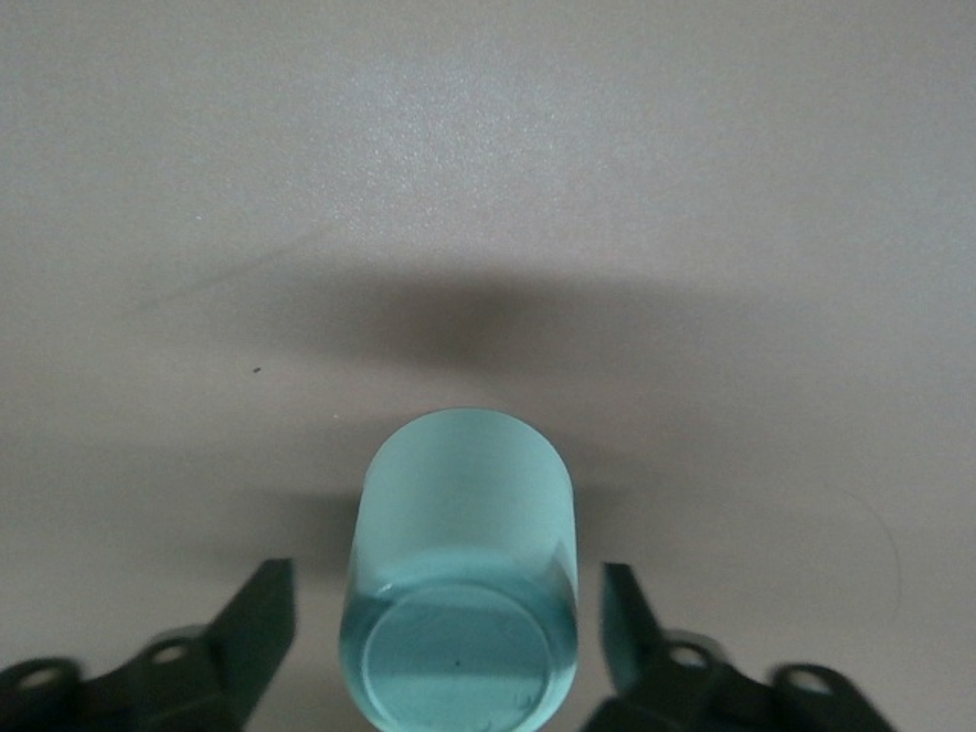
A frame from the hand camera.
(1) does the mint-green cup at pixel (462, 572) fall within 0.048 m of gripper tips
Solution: yes
